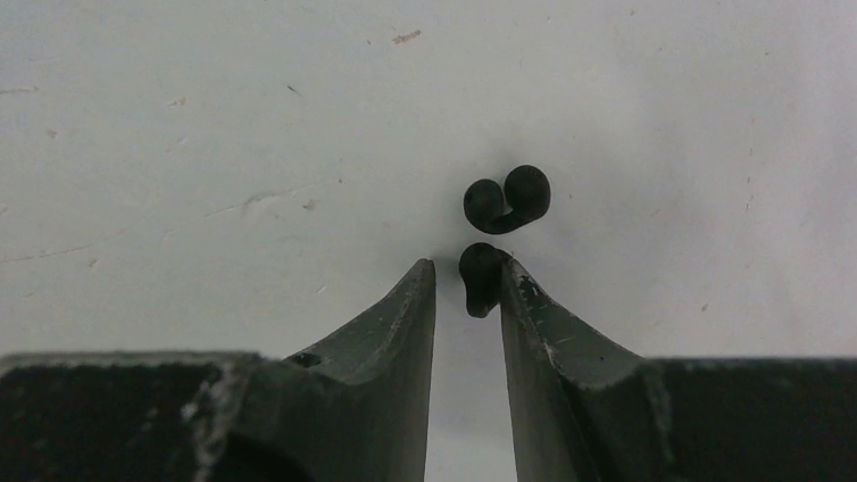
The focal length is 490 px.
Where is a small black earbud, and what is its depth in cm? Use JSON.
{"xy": [525, 192], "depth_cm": 14.9}
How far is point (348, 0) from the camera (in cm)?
11.1
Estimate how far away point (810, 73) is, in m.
0.211
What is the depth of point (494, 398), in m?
0.200
